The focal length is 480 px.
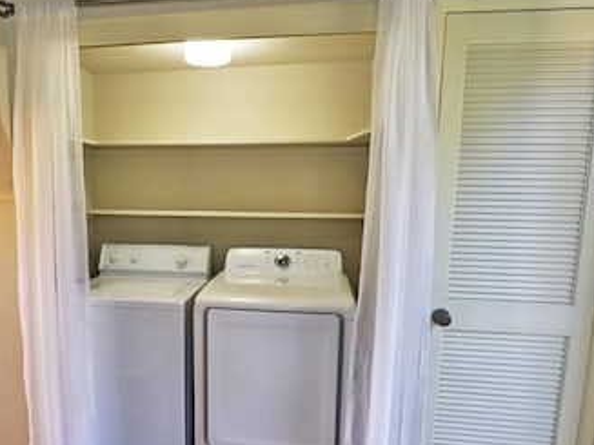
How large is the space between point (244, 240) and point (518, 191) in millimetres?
1445

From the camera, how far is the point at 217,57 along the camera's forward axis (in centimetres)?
239

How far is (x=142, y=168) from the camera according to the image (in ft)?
9.36

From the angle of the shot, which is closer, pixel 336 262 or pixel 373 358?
pixel 373 358

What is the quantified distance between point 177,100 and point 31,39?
0.98 metres

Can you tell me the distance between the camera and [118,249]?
8.97 feet

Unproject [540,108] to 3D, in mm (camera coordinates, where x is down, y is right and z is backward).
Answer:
(-421, 887, -2026)

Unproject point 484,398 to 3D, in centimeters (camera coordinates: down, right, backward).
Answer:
(75, 76, -212)

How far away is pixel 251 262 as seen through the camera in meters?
2.66

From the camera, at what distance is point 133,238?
2875 millimetres

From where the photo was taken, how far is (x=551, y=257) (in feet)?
6.79

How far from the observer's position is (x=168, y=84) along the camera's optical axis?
9.31 feet

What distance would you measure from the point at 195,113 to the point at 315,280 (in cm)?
122

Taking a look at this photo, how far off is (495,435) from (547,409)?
0.23 meters

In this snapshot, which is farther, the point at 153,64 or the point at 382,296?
the point at 153,64

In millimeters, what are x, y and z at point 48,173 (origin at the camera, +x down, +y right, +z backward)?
(-219, -1103, -1973)

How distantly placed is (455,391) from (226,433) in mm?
1029

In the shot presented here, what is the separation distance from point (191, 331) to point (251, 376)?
14.3 inches

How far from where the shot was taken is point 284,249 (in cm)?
270

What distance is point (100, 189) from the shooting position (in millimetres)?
2861

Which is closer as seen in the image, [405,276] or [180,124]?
[405,276]
